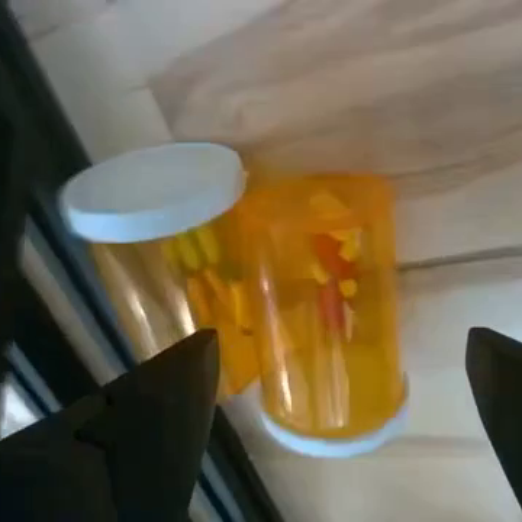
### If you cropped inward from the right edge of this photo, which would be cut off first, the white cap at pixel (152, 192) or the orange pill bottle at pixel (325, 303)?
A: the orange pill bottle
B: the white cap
A

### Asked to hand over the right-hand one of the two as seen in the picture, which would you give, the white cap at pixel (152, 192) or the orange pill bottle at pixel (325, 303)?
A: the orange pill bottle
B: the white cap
A

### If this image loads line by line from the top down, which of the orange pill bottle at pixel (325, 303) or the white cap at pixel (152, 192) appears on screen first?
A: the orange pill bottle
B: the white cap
B

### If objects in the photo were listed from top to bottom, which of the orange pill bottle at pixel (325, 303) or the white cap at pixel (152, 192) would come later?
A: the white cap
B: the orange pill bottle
B

